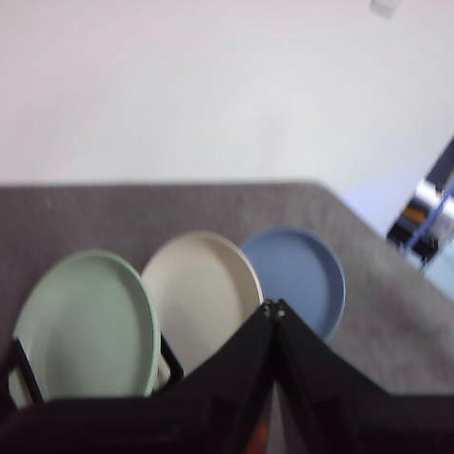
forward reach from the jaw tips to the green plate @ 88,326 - 0.28 m.
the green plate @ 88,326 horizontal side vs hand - Left.
